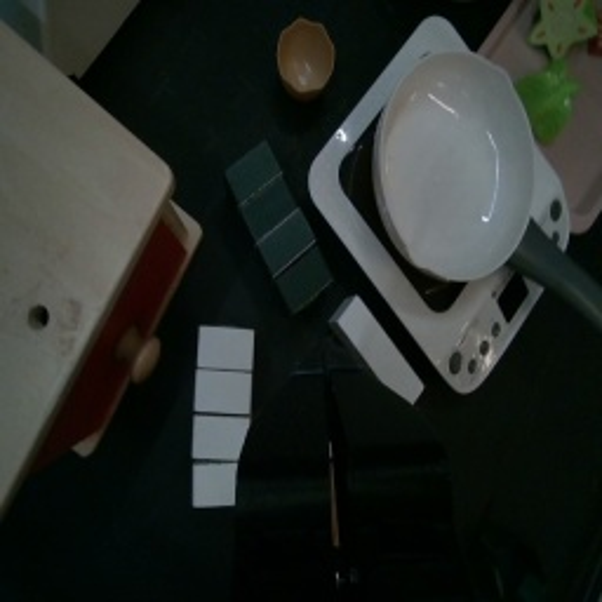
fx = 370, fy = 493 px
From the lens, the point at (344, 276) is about two hundred eighty-six millimetres away.
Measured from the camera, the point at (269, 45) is two hundred eighty-six millimetres away.
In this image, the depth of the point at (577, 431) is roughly three hundred eight millimetres.
